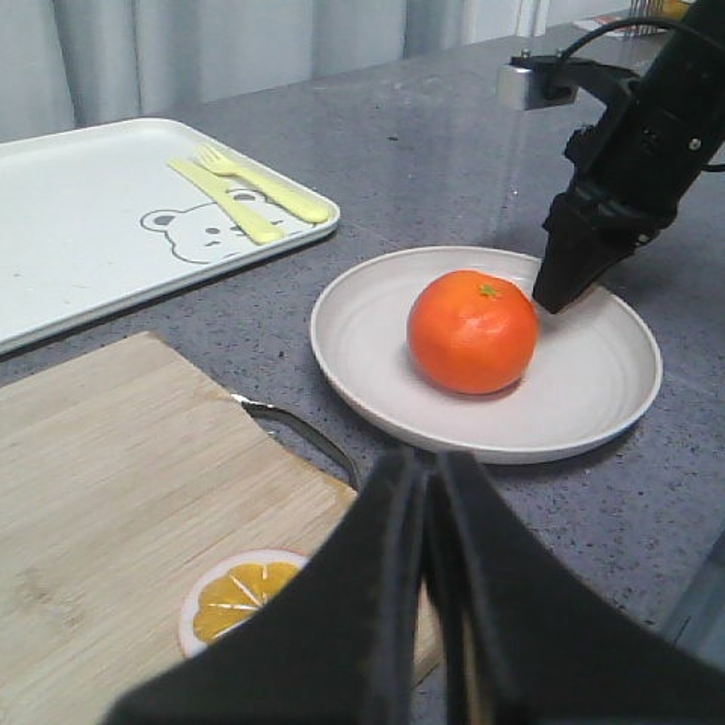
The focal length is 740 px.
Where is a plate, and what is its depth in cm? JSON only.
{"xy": [589, 384], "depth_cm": 42.7}
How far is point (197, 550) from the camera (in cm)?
29.7
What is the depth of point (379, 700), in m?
0.06
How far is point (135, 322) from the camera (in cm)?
44.7
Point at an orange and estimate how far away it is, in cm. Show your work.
Pixel: (472, 323)
Edges: (409, 313), (532, 351)
Size in the image = √((532 - 409)² + (351 - 313)²) = 129 px
True size ≈ 7.0 cm
Depth = focal length × true size / size in the image = 740 × 7.0 / 129 = 40.2 cm
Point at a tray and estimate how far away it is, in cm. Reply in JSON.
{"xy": [71, 227], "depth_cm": 52.7}
